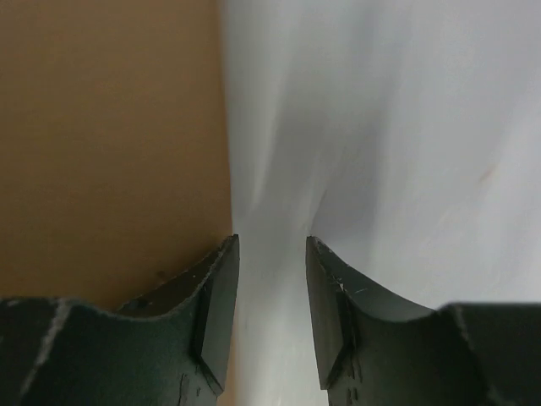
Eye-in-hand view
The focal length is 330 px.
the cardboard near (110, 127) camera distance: 140 mm
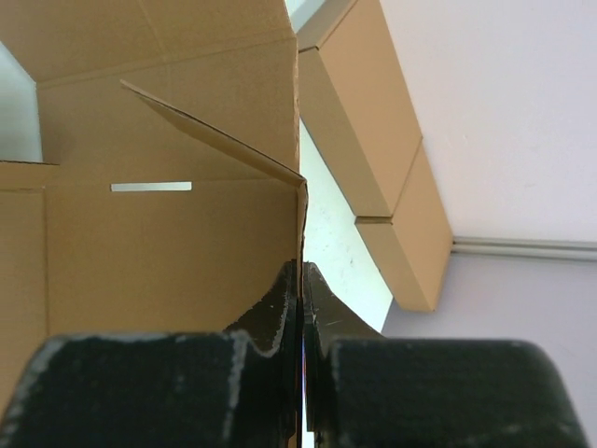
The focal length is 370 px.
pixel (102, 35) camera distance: 191 mm
